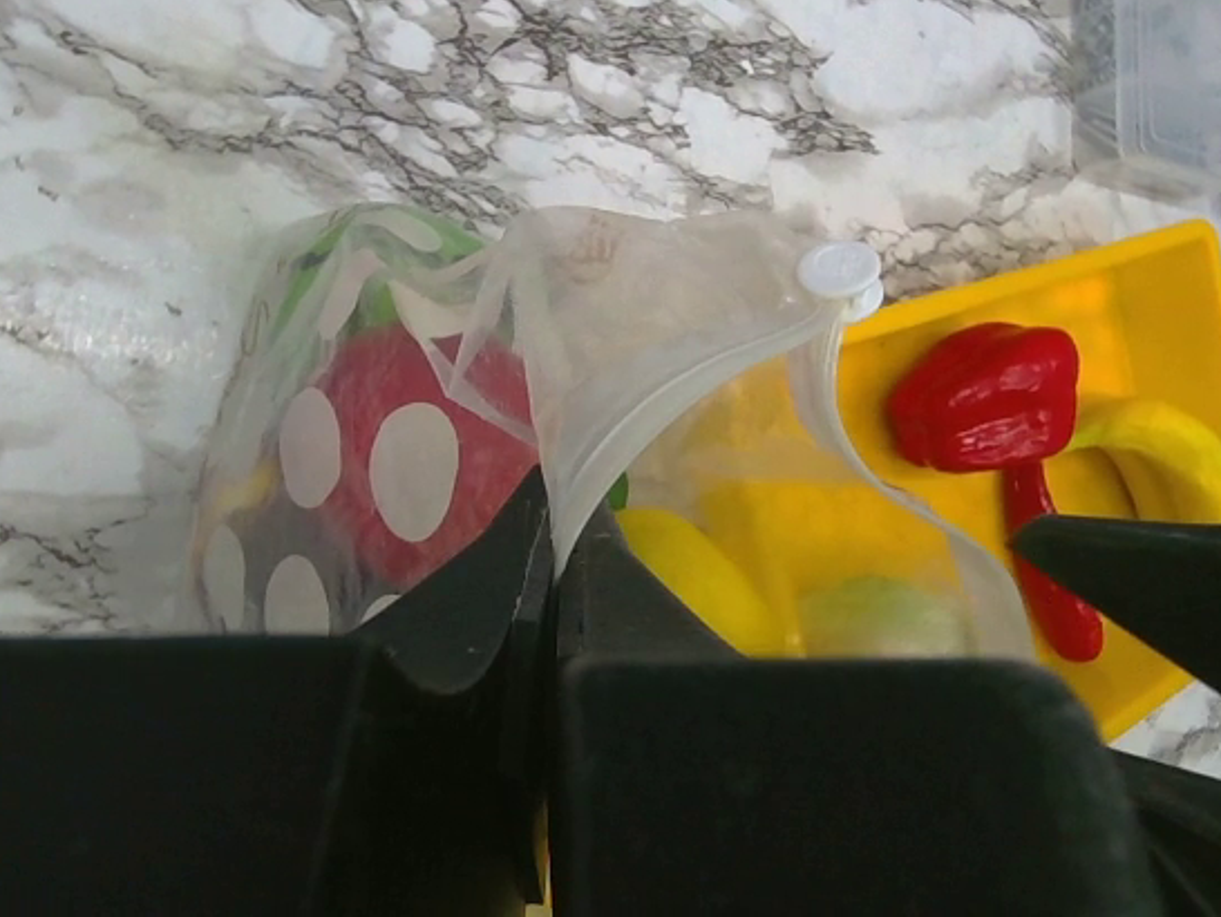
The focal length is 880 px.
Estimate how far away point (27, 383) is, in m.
0.29
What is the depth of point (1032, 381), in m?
0.42
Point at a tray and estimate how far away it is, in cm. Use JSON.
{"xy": [1146, 312], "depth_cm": 54.3}
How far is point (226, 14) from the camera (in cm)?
32.1
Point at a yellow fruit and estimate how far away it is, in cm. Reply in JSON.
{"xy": [1177, 468], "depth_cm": 48.8}
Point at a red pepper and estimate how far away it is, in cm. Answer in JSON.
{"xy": [987, 401], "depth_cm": 42.0}
